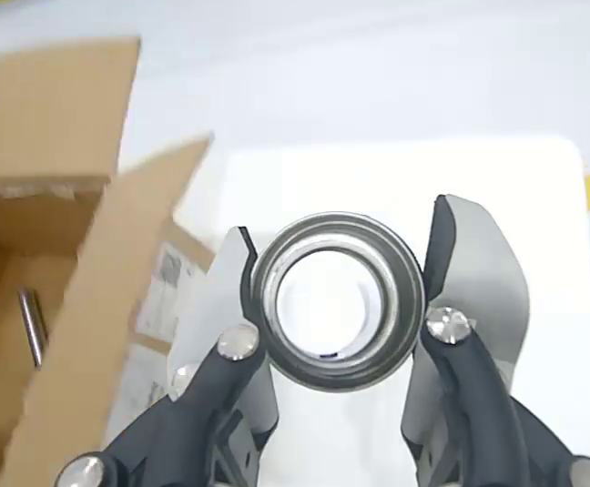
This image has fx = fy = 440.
### Kindly provide the distance between the point at (513,126) and the bare table at (371,176). In cm, please. Round it.
81

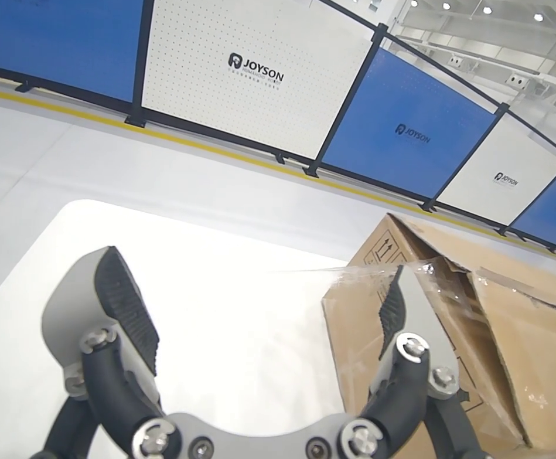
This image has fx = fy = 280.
### Kindly provide the distance between the white tabletop at (229,278) and the point at (381,166). In cm, please. Round it.
265

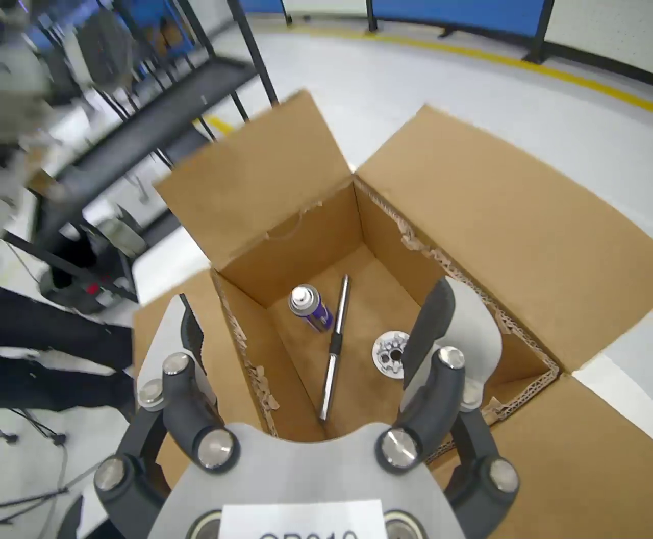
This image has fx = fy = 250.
### Kindly provide the distance between the point at (99,78) and the toothed metal disc at (388,352). In cm, please. Round it.
38

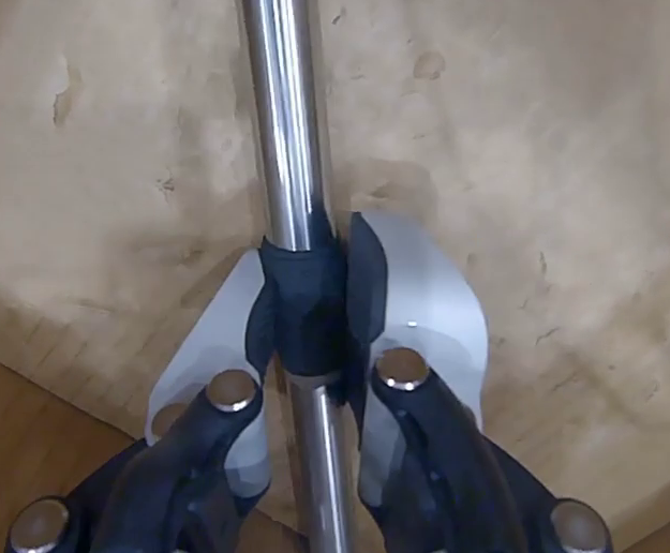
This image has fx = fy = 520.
### Kindly provide the distance between the bare box floor at (606,93) and the point at (19,277). In cm, please. Round it.
16

